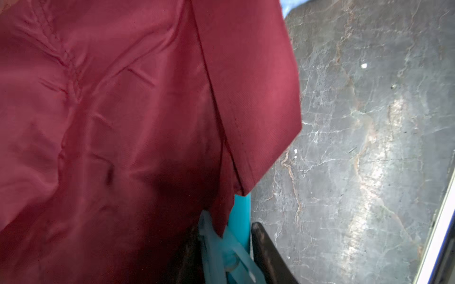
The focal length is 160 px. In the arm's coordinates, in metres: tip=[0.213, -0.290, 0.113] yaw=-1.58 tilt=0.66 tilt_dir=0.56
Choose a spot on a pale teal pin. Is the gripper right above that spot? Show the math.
Pale teal pin: at (216, 248)
Going straight down, the gripper lands at: (225, 231)
Error right in the picture ≈ 0.005 m (measured parallel to the ground, though from here the point appears left of the landing spot)
Error up in the picture ≈ 0.003 m
Picture right, in the arm's axes = (cos(yaw), sin(yaw)) = (cos(-1.58), sin(-1.58)) = (-0.009, -1.000)
Picture up, in the arm's axes = (-sin(yaw), cos(yaw)) = (1.000, -0.009)
Move = error right × picture right + error up × picture up = 0.005 × (-0.009, -1.000) + 0.003 × (1.000, -0.009) = (0.003, -0.005) m
Target = tip + move = (0.213, -0.290) + (0.003, -0.005) = (0.216, -0.295) m
Distance to move = √(0.003² + (-0.005)²) = 0.006 m
Lined up (within 0.02 m)? 0.006 < 0.02, so yes
